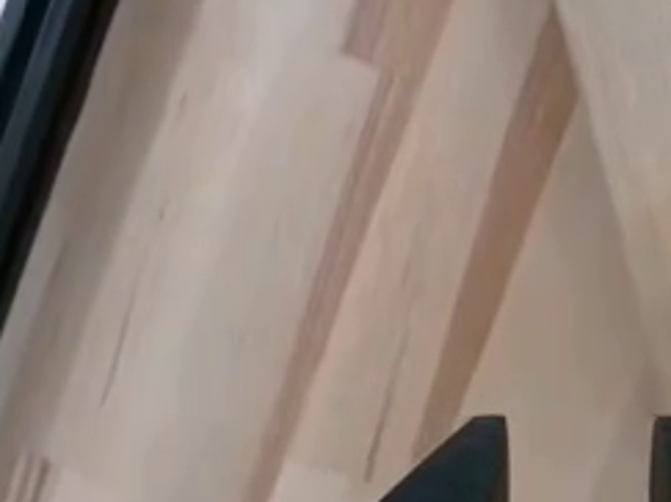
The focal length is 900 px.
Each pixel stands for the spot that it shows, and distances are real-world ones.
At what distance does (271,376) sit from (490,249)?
0.074 metres

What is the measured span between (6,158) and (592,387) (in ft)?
0.593

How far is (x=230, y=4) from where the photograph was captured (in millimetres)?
279

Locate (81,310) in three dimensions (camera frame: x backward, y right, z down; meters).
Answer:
(-0.288, -0.074, 0.018)

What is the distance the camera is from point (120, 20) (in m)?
0.289

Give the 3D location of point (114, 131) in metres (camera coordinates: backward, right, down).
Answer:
(-0.288, -0.064, -0.035)

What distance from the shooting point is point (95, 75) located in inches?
11.44

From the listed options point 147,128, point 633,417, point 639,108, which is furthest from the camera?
point 147,128

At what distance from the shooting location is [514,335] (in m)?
0.250

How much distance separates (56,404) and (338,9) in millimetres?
146

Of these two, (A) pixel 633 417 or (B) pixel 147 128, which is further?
(B) pixel 147 128

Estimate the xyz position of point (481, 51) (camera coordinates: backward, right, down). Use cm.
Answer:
(-25.7, 4.3, -5.7)

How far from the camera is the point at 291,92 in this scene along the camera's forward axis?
27.3 centimetres

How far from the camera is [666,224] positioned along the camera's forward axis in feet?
0.646

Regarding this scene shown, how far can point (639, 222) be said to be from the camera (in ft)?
0.652

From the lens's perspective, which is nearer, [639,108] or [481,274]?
[639,108]

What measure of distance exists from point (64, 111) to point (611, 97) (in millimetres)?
167

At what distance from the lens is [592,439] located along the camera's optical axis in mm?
242

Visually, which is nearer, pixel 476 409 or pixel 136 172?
pixel 476 409

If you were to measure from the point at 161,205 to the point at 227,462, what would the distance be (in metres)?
0.079

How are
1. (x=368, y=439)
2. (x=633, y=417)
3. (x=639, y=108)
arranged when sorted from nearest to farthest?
(x=639, y=108), (x=633, y=417), (x=368, y=439)

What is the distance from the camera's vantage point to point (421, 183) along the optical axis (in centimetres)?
26.0

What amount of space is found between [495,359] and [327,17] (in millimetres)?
111
